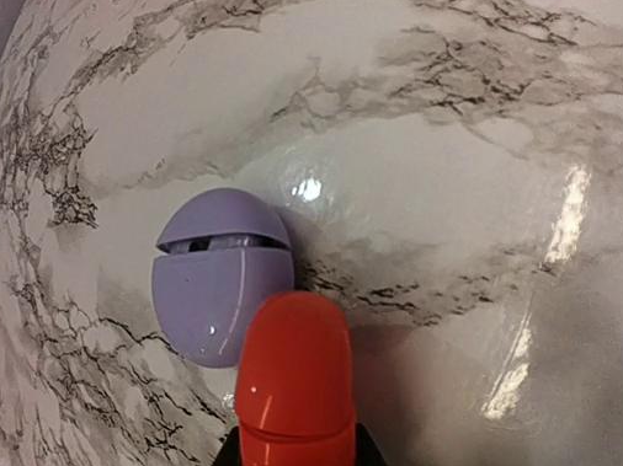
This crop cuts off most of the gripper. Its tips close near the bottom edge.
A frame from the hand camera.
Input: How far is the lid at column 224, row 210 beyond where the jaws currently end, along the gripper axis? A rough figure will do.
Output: 41 mm.
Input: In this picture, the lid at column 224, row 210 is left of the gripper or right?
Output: Left.
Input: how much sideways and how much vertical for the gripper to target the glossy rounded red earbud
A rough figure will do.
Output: Left 1 mm, up 35 mm.
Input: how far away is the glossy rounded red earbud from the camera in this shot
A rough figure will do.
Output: 63 mm.
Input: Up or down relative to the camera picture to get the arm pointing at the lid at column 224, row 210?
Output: Up.
